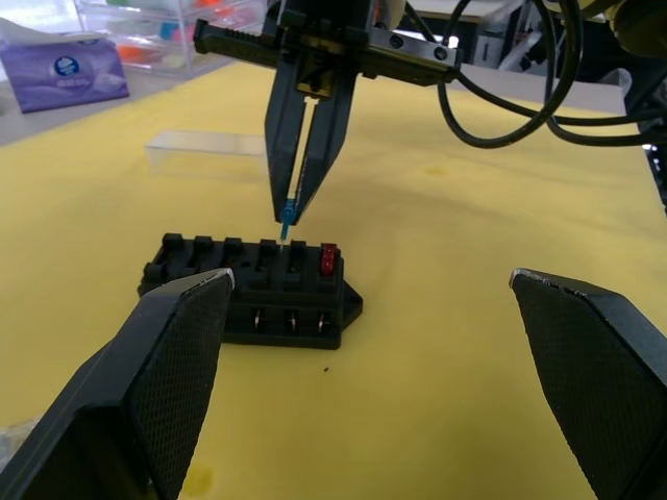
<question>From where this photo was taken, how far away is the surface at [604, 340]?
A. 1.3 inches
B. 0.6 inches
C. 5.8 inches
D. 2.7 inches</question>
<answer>D</answer>
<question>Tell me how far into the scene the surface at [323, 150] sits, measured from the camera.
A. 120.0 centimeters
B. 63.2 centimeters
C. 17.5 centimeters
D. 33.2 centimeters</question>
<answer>C</answer>
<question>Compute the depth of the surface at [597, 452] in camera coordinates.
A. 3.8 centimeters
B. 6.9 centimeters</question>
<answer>B</answer>
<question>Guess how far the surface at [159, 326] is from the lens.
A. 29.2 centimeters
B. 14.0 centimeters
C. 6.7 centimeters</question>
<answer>C</answer>
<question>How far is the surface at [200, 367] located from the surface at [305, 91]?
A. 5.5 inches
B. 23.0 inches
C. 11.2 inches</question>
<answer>A</answer>
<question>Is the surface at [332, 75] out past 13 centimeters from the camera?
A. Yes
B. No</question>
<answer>A</answer>
